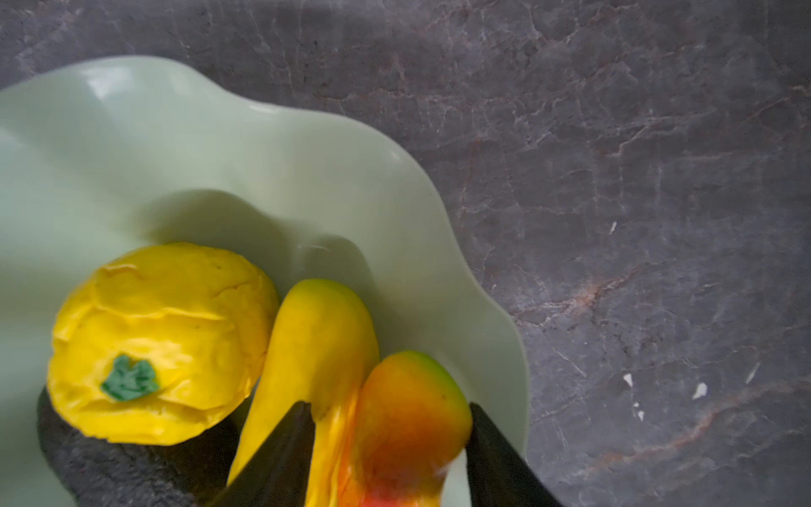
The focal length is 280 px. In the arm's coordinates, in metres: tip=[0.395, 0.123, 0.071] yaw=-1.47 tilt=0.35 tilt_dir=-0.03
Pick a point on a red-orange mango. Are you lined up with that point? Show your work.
Red-orange mango: at (409, 417)
Where the gripper would land: (390, 414)
Offset right in the image ≈ 0.006 m
Offset up in the image ≈ 0.006 m
Image right, in the arm's axes = (cos(yaw), sin(yaw)) = (cos(-1.47), sin(-1.47)) = (0.101, -0.995)
Image up, in the arm's axes = (-sin(yaw), cos(yaw)) = (0.995, 0.101)
Move = offset right × image right + offset up × image up = 0.006 × (0.101, -0.995) + 0.006 × (0.995, 0.101) = (0.007, -0.005) m
Goal = tip + move = (0.395, 0.123) + (0.007, -0.005) = (0.402, 0.118) m
Distance to move = √(0.007² + (-0.005)²) = 0.009 m
Lined up (within 0.02 m)? 0.009 < 0.02, so yes
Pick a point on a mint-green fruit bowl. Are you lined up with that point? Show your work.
Mint-green fruit bowl: at (263, 145)
Where the gripper would land: (390, 414)
Offset right in the image ≈ -0.039 m
Offset up in the image ≈ 0.081 m
Image right, in the arm's axes = (cos(yaw), sin(yaw)) = (cos(-1.47), sin(-1.47)) = (0.101, -0.995)
Image up, in the arm's axes = (-sin(yaw), cos(yaw)) = (0.995, 0.101)
Move = offset right × image right + offset up × image up = -0.039 × (0.101, -0.995) + 0.081 × (0.995, 0.101) = (0.077, 0.047) m
Goal = tip + move = (0.395, 0.123) + (0.077, 0.047) = (0.472, 0.170) m
Distance to move = √(0.077² + 0.047²) = 0.090 m
Lined up (within 0.02 m)? 0.090 ≥ 0.02, so no
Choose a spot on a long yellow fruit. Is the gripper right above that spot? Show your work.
Long yellow fruit: at (320, 342)
Where the gripper would land: (390, 414)
Offset right in the image ≈ -0.024 m
Offset up in the image ≈ 0.020 m
Image right, in the arm's axes = (cos(yaw), sin(yaw)) = (cos(-1.47), sin(-1.47)) = (0.101, -0.995)
Image up, in the arm's axes = (-sin(yaw), cos(yaw)) = (0.995, 0.101)
Move = offset right × image right + offset up × image up = -0.024 × (0.101, -0.995) + 0.020 × (0.995, 0.101) = (0.017, 0.026) m
Goal = tip + move = (0.395, 0.123) + (0.017, 0.026) = (0.412, 0.149) m
Distance to move = √(0.017² + 0.026²) = 0.031 m
Lined up (within 0.02 m)? 0.031 ≥ 0.02, so no
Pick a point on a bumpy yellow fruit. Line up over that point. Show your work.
Bumpy yellow fruit: at (161, 342)
Where the gripper would land: (390, 414)
Offset right in the image ≈ -0.068 m
Offset up in the image ≈ 0.026 m
Image right, in the arm's axes = (cos(yaw), sin(yaw)) = (cos(-1.47), sin(-1.47)) = (0.101, -0.995)
Image up, in the arm's axes = (-sin(yaw), cos(yaw)) = (0.995, 0.101)
Move = offset right × image right + offset up × image up = -0.068 × (0.101, -0.995) + 0.026 × (0.995, 0.101) = (0.019, 0.070) m
Goal = tip + move = (0.395, 0.123) + (0.019, 0.070) = (0.414, 0.193) m
Distance to move = √(0.019² + 0.070²) = 0.073 m
Lined up before the move (within 0.02 m)? 0.073 ≥ 0.02, so no
